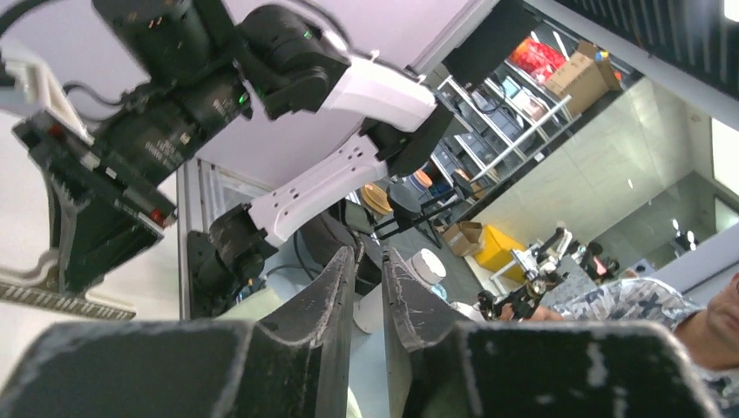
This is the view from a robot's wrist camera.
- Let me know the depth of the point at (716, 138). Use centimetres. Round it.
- 355 centimetres.
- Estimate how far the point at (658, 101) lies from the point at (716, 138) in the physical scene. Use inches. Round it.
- 25 inches.
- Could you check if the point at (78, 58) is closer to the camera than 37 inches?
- Yep.
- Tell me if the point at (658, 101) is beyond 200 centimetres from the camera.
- Yep.
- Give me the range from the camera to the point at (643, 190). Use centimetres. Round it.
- 416 centimetres.
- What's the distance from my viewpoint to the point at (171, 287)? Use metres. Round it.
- 0.53 metres.
